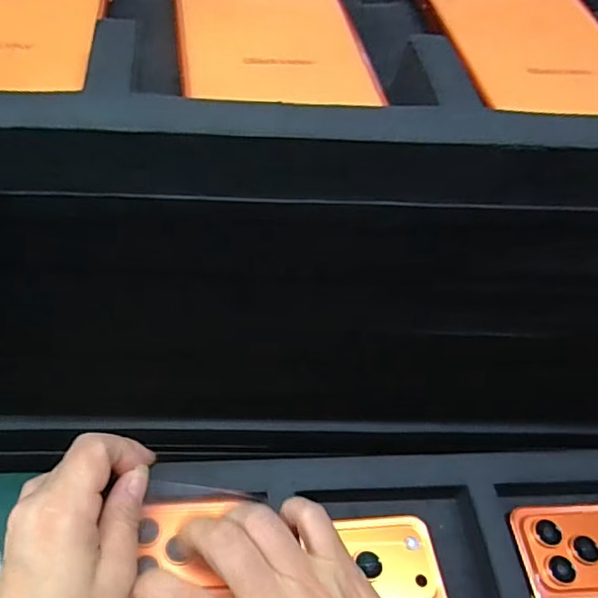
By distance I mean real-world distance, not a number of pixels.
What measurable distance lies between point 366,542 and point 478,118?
21.6 cm

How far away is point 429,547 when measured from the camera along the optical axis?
0.960 ft

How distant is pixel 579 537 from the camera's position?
12.25 inches

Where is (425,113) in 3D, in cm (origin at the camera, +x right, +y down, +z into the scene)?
(3.8, -5.7, 19.2)

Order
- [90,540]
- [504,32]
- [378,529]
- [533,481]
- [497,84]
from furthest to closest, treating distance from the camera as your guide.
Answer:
[533,481] → [378,529] → [504,32] → [497,84] → [90,540]

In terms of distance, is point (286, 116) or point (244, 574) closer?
point (286, 116)

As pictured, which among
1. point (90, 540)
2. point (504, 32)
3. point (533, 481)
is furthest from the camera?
point (533, 481)

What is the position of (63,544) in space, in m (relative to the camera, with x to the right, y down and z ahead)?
(-0.098, 0.102, 0.197)

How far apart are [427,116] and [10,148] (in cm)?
13.1

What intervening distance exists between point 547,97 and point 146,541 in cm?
27.0

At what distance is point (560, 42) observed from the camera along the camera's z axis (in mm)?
267

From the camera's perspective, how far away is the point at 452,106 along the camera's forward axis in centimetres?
19.7

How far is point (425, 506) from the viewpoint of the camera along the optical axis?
32.2 cm

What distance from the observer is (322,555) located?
0.232 metres

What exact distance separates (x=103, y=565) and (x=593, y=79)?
28.2 cm

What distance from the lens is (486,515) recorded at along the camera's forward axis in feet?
0.992

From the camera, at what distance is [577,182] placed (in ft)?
0.657

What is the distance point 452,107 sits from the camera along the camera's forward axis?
0.642 ft

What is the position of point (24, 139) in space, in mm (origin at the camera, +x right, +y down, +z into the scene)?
(-82, -46, 158)

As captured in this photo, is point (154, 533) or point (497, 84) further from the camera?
point (154, 533)

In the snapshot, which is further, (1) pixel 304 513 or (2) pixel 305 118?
(1) pixel 304 513

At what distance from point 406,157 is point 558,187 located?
0.182 feet
